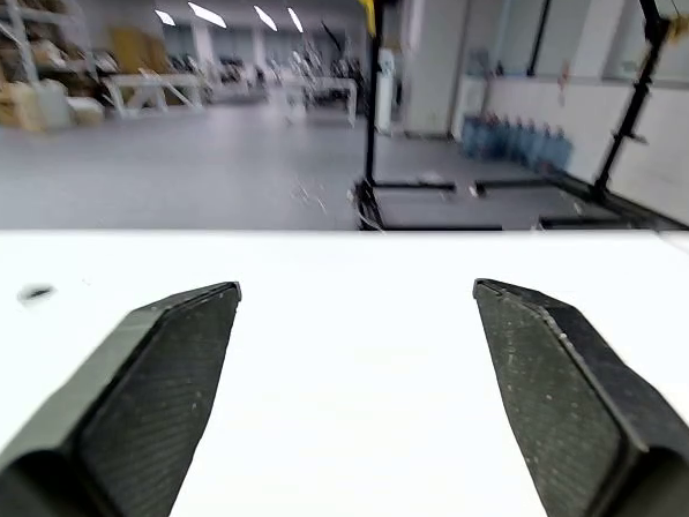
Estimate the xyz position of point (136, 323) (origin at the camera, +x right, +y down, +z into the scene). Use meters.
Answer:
(-0.039, 0.012, 0.066)

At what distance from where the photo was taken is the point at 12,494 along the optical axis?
0.136 feet

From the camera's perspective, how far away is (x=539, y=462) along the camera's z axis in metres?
0.066

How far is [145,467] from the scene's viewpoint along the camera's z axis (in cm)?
6.0

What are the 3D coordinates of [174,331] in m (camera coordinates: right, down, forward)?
(-0.034, 0.015, 0.070)

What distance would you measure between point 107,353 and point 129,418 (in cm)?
1.2

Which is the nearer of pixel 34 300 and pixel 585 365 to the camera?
pixel 585 365

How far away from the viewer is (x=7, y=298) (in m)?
0.316

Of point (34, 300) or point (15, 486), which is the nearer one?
point (15, 486)

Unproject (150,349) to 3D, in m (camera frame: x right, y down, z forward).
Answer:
(-0.035, 0.016, 0.062)

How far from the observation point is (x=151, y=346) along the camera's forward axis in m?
0.063

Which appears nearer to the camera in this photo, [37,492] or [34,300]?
[37,492]

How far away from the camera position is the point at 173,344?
69mm

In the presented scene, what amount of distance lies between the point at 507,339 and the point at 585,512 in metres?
0.034

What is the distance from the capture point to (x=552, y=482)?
6.2cm

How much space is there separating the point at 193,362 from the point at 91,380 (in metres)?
0.023

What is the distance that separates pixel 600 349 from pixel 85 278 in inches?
16.38

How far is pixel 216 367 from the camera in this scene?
87mm

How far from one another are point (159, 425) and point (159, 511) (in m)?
0.016

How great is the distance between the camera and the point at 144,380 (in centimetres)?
6.1

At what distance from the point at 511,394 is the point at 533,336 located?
1.7 centimetres
